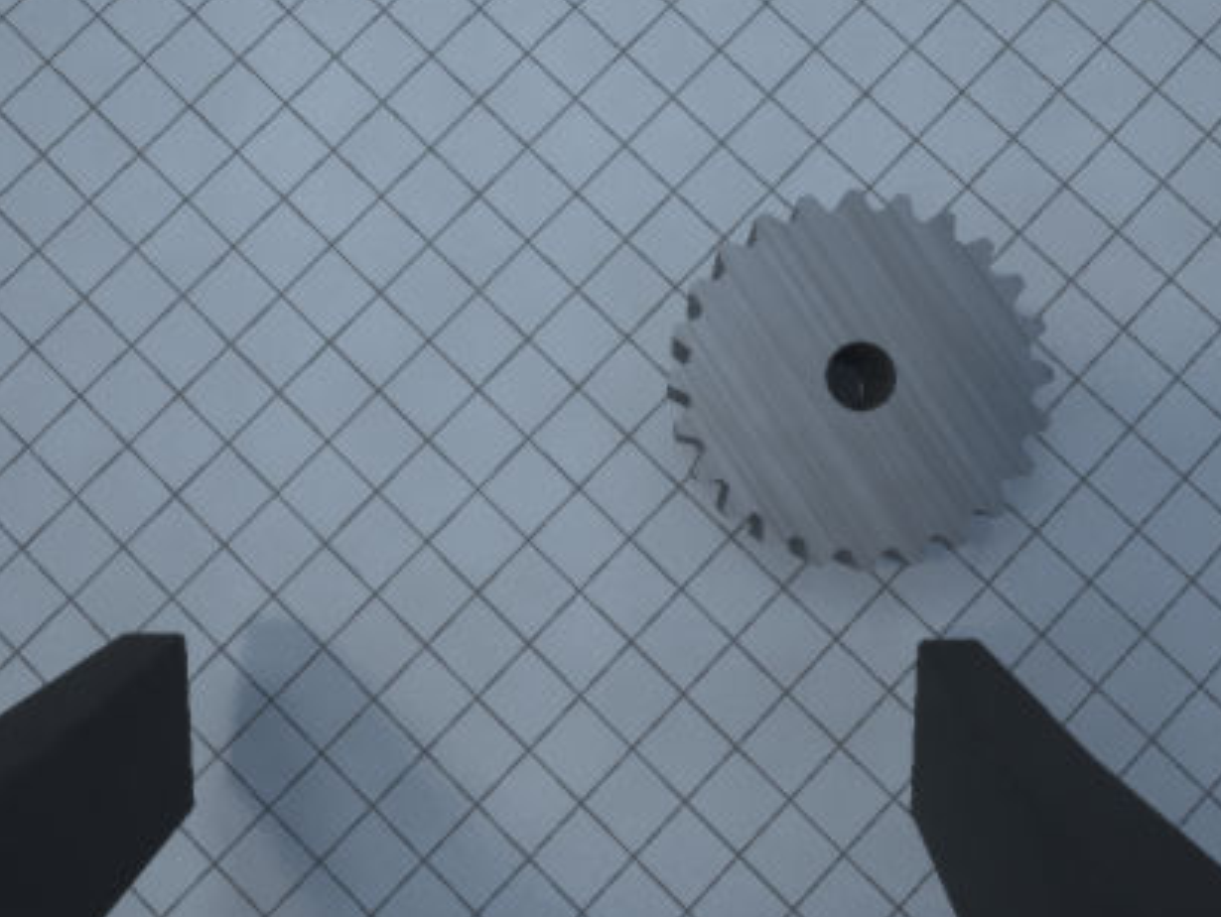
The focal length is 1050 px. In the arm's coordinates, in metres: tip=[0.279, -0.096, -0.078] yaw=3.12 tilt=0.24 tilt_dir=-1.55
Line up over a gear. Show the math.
Gear: at (900, 352)
Where the gripper would land: (566, 697)
Error right in the image ≈ 0.034 m
Error up in the image ≈ 0.037 m
Image right, in the arm's axes = (cos(yaw), sin(yaw)) = (cos(3.12), sin(3.12)) = (-1.000, 0.022)
Image up, in the arm's axes = (-sin(yaw), cos(yaw)) = (-0.022, -1.000)
Move = error right × image right + error up × image up = 0.034 × (-1.000, 0.022) + 0.037 × (-0.022, -1.000) = (-0.035, -0.036) m
New position = tip + move = (0.279, -0.096) + (-0.035, -0.036) = (0.244, -0.132) m
Distance to move = √((-0.035)² + (-0.036)²) = 0.050 m
Lined up already (within 0.02 m)? 0.050 ≥ 0.02, so no
